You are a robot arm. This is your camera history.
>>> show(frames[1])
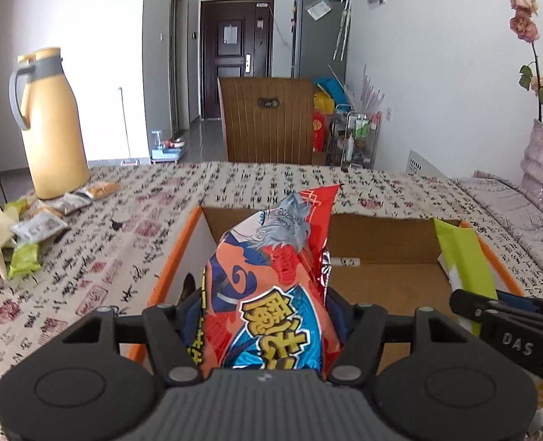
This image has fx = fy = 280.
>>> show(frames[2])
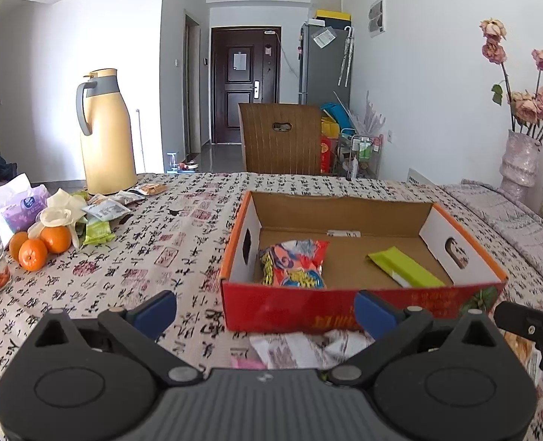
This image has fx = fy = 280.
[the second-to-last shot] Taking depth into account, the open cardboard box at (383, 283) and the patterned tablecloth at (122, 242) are 33.4 cm apart.
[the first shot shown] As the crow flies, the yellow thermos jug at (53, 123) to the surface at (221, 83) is 69.5 cm.
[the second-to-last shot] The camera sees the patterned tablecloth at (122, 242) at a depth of 33.9 cm.
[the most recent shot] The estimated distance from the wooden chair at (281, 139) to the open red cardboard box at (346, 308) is 108.0 cm.
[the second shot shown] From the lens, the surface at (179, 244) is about 41.3 cm away.
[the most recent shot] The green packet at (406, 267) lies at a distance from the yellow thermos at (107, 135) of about 64.9 cm.
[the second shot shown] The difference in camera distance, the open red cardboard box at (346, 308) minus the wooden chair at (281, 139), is -98.2 cm.
